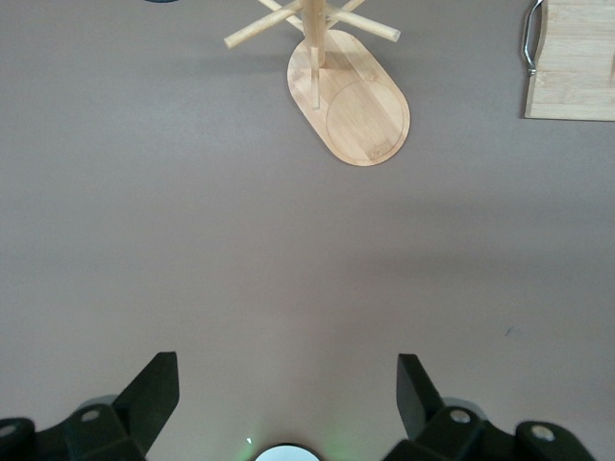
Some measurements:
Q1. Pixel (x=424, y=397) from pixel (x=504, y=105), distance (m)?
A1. 0.586 metres

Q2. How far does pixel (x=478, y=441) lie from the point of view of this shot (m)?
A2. 0.095 metres

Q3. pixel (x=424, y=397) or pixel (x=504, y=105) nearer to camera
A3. pixel (x=424, y=397)

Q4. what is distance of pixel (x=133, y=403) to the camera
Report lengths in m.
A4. 0.115 metres

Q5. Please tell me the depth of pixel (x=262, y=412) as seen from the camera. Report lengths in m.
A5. 0.695 metres

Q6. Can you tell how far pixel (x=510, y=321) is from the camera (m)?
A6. 0.645 metres

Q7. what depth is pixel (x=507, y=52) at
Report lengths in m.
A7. 0.558 metres

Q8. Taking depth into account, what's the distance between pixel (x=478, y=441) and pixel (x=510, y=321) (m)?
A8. 0.636 metres

